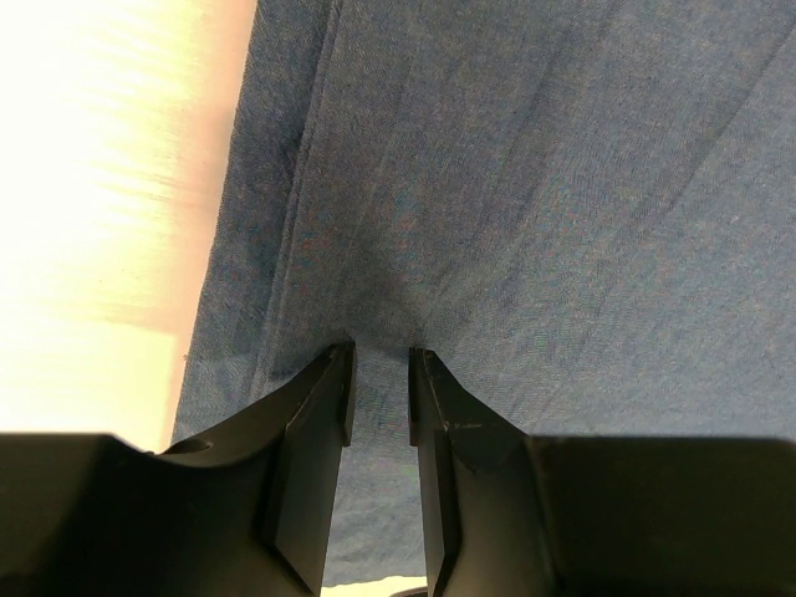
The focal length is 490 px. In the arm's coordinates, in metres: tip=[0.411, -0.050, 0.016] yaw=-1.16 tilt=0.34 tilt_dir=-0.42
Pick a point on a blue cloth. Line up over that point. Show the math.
Blue cloth: pixel (540, 192)
Spot straight below the gripper: (378, 357)
Error right in the image ~ 0.044 m
Error up in the image ~ 0.051 m
Image right, in the arm's axes = (cos(yaw), sin(yaw)) = (cos(-1.16), sin(-1.16)) = (0.399, -0.917)
Image up, in the arm's axes = (-sin(yaw), cos(yaw)) = (0.917, 0.399)
Move = error right * image right + error up * image up = 0.044 * (0.399, -0.917) + 0.051 * (0.917, 0.399) = (0.064, -0.020) m
New position = tip + move = (0.411, -0.050) + (0.064, -0.020) = (0.475, -0.070) m
Distance to move = sqrt(0.064**2 + (-0.020)**2) = 0.067 m
Lined up before the move (within 0.02 m)? 0.067 >= 0.02, so no
